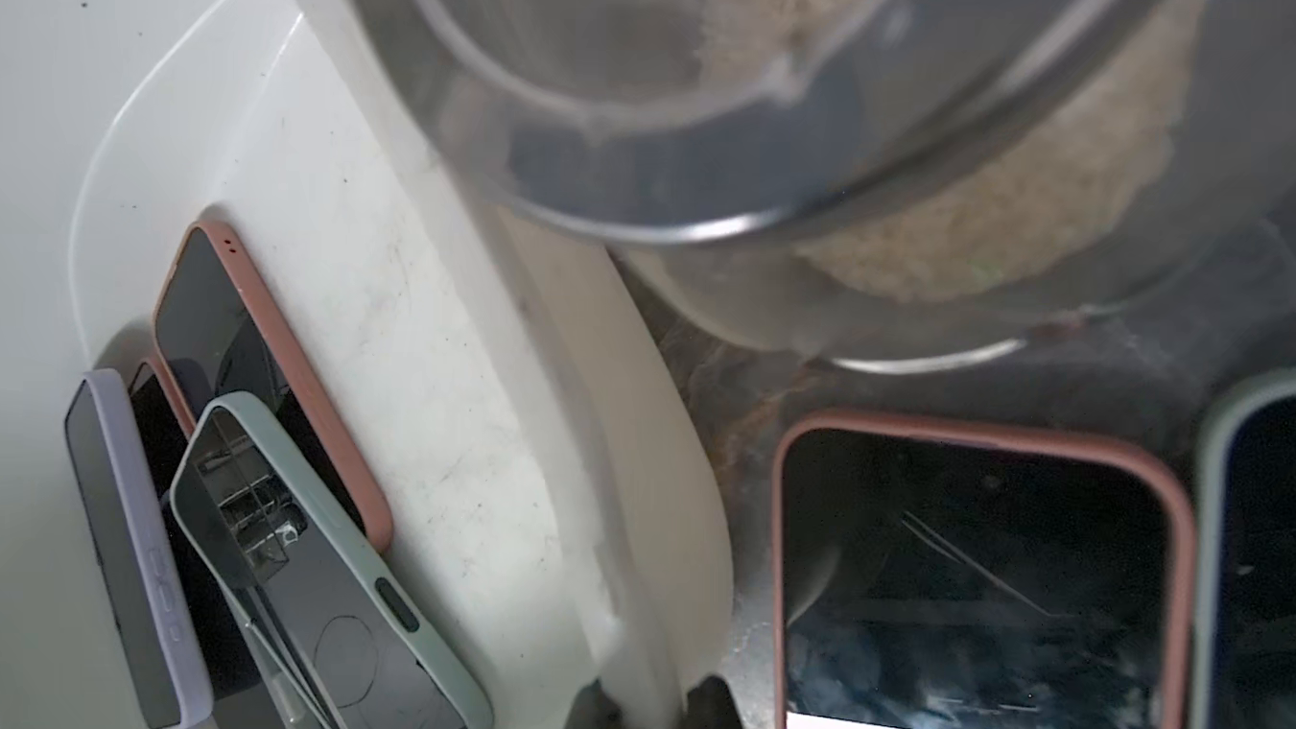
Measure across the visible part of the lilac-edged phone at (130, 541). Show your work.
Actual size ≈ 15.5 cm
Endpoints: (84, 375), (183, 728)
Size in pixels = √((183 - 84)² + (728 - 375)²) = 367 px
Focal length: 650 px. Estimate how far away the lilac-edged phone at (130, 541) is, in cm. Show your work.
Distance = focal length × actual size / size in pixels = 650 × 15.5 / 367 = 27.5 cm
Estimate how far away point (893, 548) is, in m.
0.14
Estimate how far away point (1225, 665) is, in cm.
11.1
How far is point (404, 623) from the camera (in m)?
0.22
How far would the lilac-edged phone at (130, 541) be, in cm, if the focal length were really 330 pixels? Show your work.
Distance = focal length × actual size / size in pixels = 330 × 15.5 / 367 = 13.9 cm
